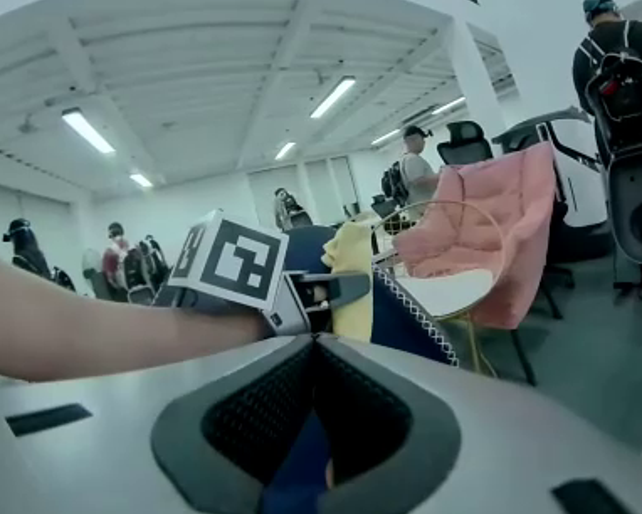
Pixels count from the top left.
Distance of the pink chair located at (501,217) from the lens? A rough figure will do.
107 cm

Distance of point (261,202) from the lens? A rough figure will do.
525 cm

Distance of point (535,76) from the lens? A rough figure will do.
184 cm

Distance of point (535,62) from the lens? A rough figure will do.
176 cm

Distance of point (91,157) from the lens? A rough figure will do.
297 cm

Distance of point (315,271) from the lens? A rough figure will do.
33 cm

